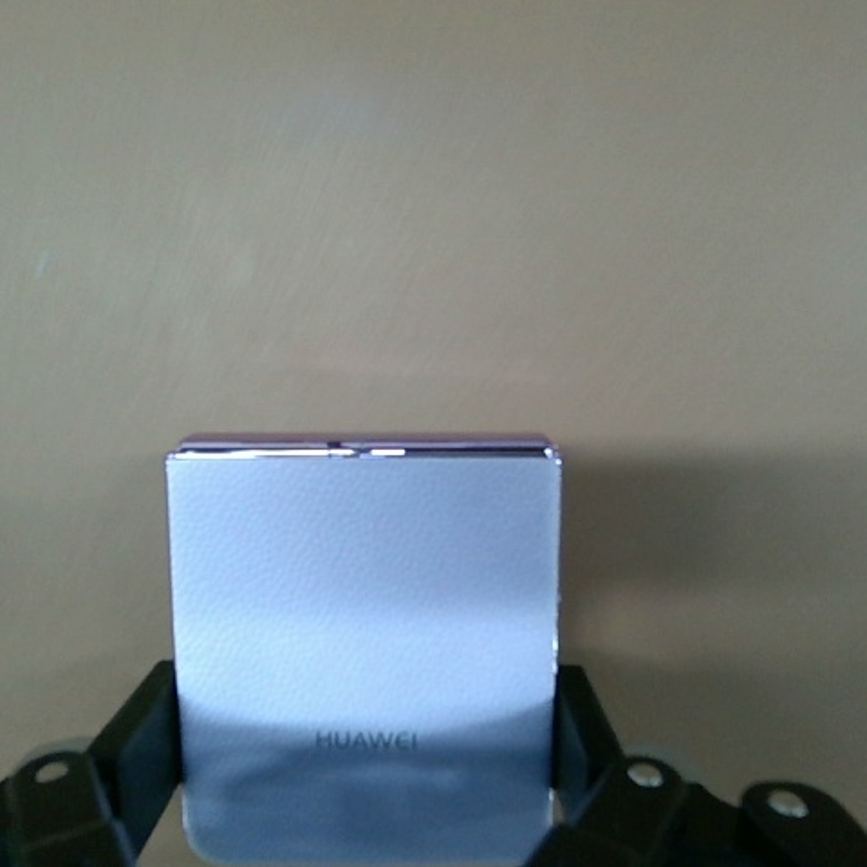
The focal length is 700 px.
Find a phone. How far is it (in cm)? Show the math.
Location: (365, 582)
Edges: (176, 650), (555, 650)
Apparent span = 555 − 176 = 379 px
Physical span ≈ 7.3 cm
Depth = focal length × physical span / apparent span = 700 × 7.3 / 379 = 13.5 cm
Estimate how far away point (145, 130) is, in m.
0.171
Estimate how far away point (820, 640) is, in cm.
17.0
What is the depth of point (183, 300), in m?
0.172
